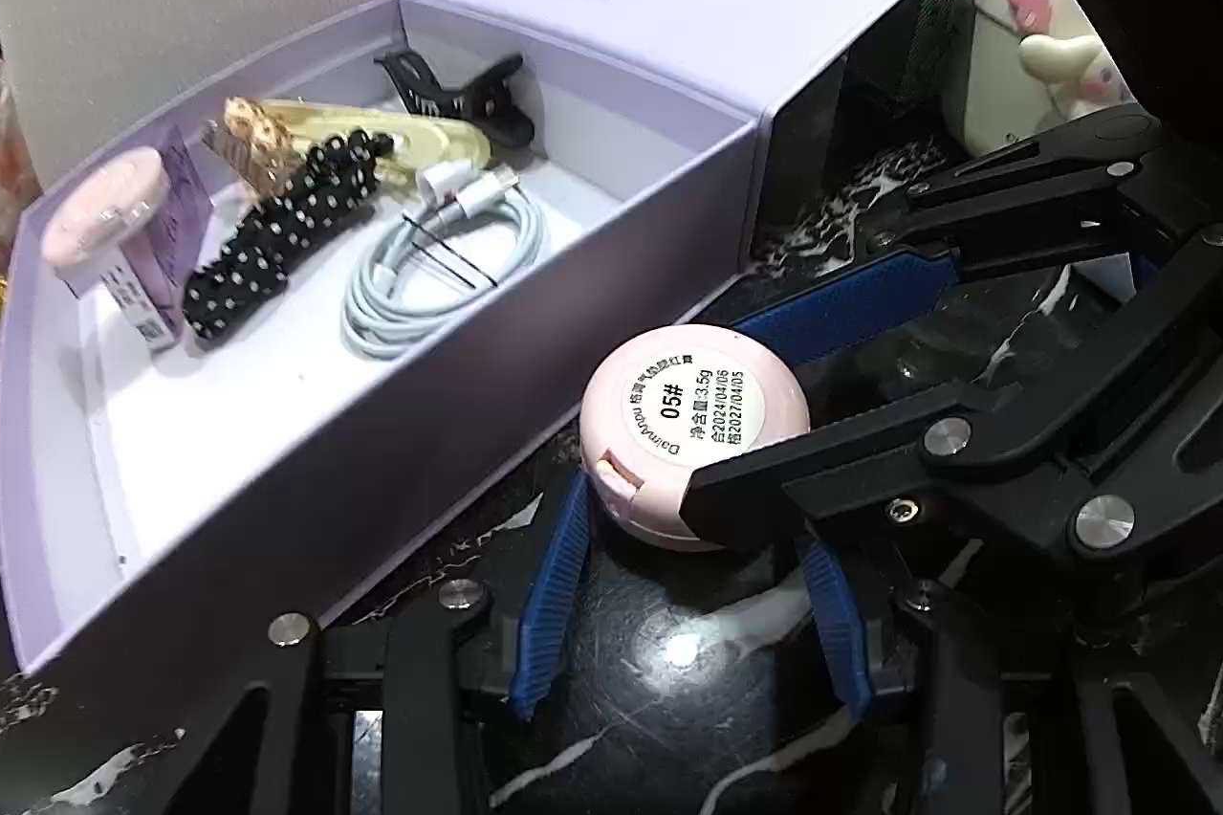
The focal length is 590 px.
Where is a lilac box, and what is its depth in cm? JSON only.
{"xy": [240, 497], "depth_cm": 7.3}
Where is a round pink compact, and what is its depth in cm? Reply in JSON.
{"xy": [694, 435], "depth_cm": 11.3}
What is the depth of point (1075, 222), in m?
0.109
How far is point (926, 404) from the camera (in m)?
0.081
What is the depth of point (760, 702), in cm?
10.7
